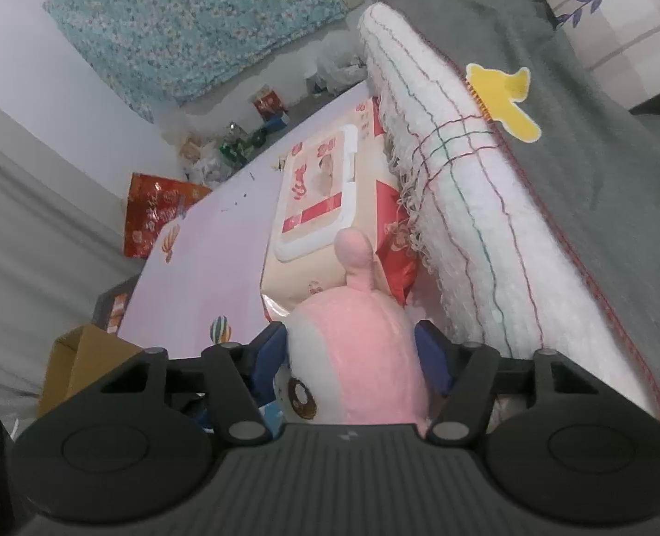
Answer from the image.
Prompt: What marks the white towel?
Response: It has thin red and green lines running along it, with a few crossing lines.

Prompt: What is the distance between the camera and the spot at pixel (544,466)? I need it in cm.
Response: It's roughly 4.3 centimeters from the lens.

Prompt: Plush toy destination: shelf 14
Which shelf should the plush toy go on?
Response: The plush toy should go on shelf 14.

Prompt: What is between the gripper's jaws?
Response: A pink and white plush toy

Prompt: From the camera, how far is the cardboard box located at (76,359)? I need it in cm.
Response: Close to 31.3 centimeters.

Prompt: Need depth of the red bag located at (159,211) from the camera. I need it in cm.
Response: Roughly 151.8 centimeters.

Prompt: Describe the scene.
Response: A gripper is around a pink and white plush toy, with a package of wipes just behind it on a pale surface. A folded white towel and grey fabric with a yellow shape on it lie to the right. Red packaging, a cardboard box and assorted clutter are around the left and far edges.

